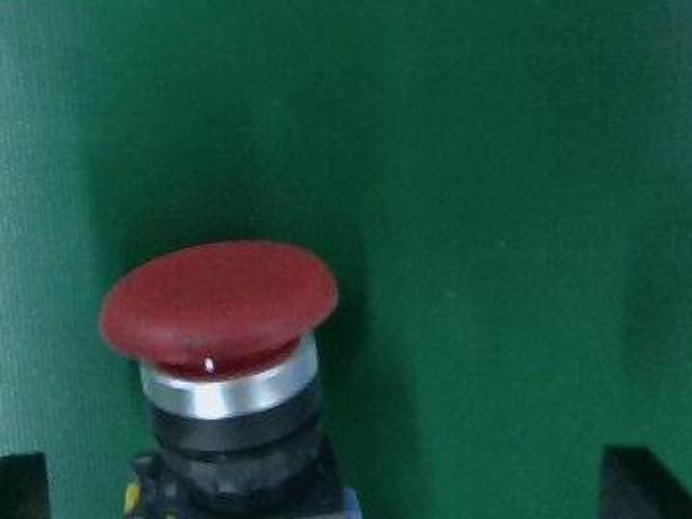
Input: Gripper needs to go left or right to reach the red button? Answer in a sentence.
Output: The red button is positioned to the gripper's left.
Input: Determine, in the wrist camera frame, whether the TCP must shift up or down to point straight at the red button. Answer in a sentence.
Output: Going by the hand-eye camera, the hand must shift toward the red button up.
